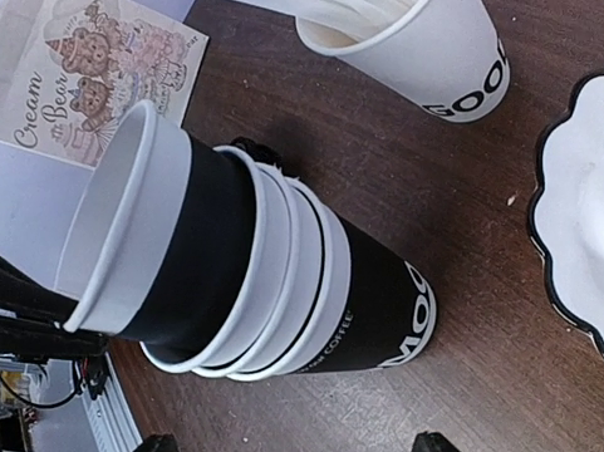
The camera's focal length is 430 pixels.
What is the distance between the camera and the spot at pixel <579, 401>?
165 mm.
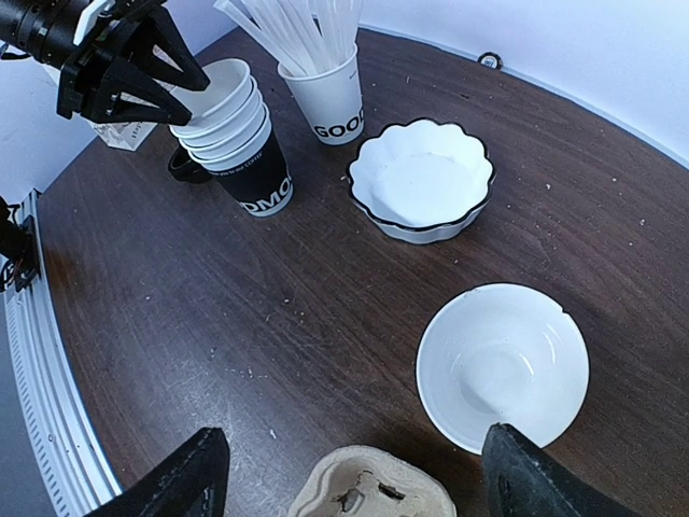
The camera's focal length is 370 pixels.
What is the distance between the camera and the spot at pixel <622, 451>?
207 mm.
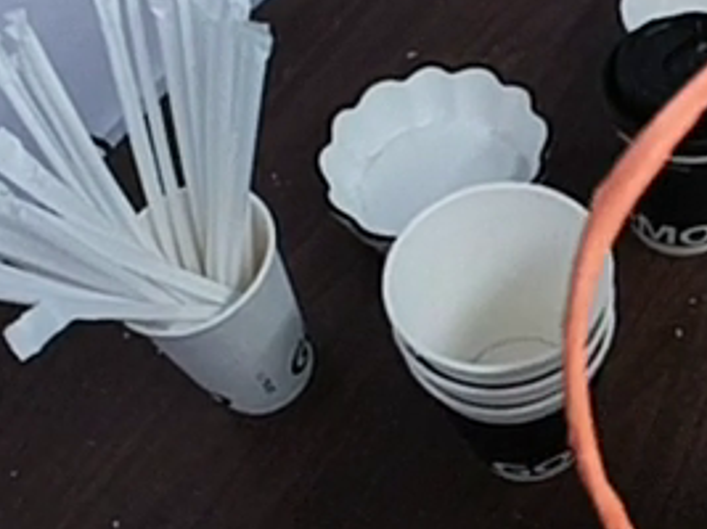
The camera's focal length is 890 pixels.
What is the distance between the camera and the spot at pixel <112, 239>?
378 mm.
